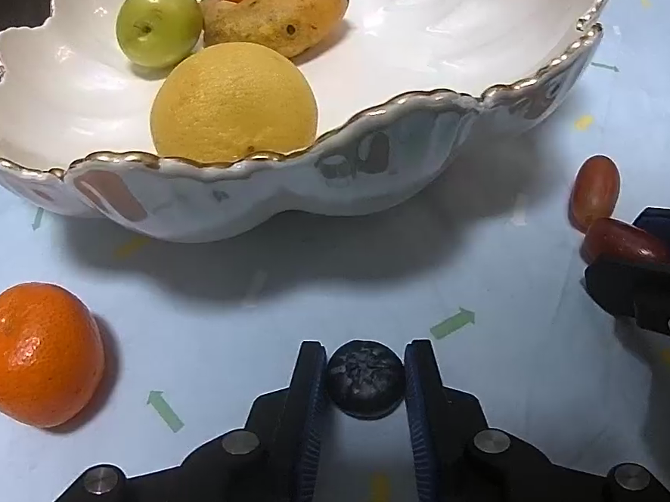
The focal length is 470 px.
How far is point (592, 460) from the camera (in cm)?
10.2
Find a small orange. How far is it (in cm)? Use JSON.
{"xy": [35, 342], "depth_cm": 10.3}
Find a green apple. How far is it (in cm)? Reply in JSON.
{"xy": [157, 28], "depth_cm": 20.3}
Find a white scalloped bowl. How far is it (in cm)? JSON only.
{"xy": [468, 32], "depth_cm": 21.7}
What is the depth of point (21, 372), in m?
0.098
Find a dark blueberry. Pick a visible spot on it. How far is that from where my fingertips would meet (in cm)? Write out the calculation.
Where the fingertips would meet: at (362, 359), depth: about 13.1 cm
Dark blueberry: at (363, 379), depth: about 11.5 cm
Ahead = object depth - fingertip depth = 11.5 - 13.1 = -1.6 cm
Right of the fingertips: about 0.0 cm
Down from the fingertips: about 0.1 cm
Total distance = sqrt(ahead^2 + right^2 + down^2) = sqrt((-1.6)^2 + 0.0^2 + 0.1^2) = 1.6 cm
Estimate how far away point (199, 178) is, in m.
0.092
